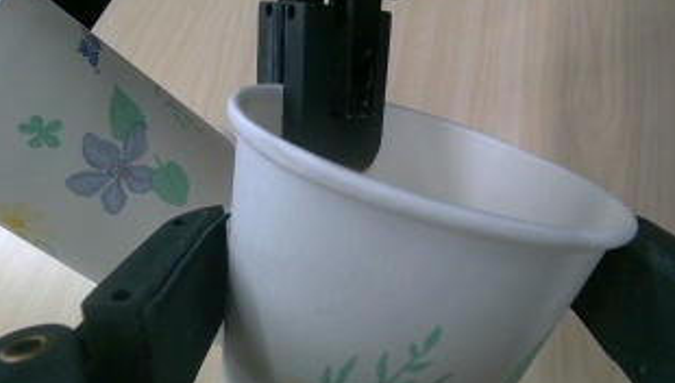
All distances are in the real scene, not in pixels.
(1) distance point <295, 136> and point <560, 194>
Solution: Looks like 5.2cm.
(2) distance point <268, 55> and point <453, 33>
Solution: Looks like 24.1cm.
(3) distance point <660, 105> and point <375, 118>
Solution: Looks like 19.8cm.
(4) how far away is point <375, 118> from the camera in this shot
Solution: 9.5cm.
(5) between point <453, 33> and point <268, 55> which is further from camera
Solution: The farther one is point <453, 33>.
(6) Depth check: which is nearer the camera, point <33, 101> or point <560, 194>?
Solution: Going with point <560, 194>.
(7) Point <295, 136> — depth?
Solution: 8.8cm, roughly.
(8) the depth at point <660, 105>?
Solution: Roughly 22.2cm from the viewpoint.
